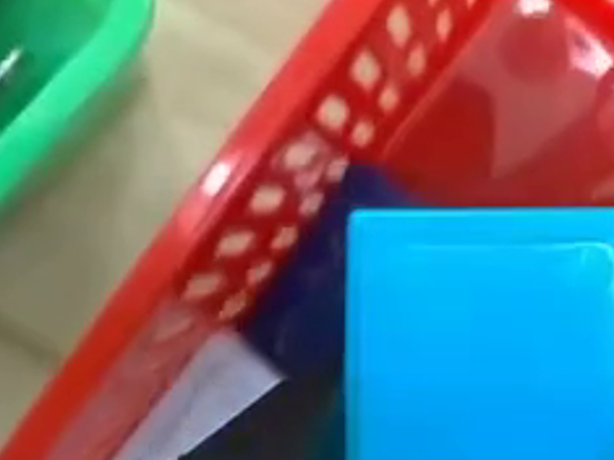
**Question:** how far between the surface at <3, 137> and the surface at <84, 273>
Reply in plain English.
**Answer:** The surface at <3, 137> and the surface at <84, 273> sit about 0.063 m from each other.

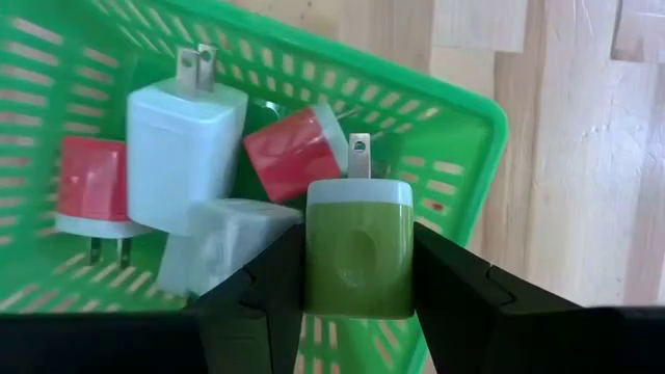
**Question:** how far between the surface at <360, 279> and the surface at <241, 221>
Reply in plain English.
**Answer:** The surface at <360, 279> and the surface at <241, 221> sit about 0.044 m from each other.

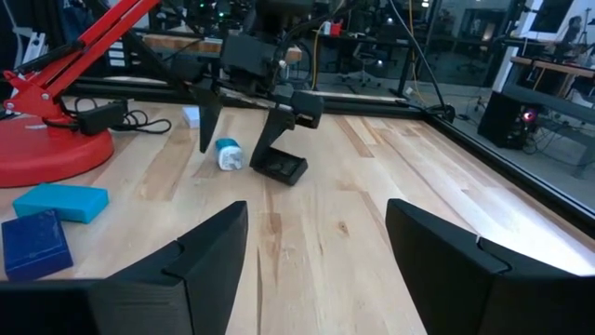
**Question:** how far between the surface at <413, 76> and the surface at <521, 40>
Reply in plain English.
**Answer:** The surface at <413, 76> and the surface at <521, 40> sit about 1.147 m from each other.

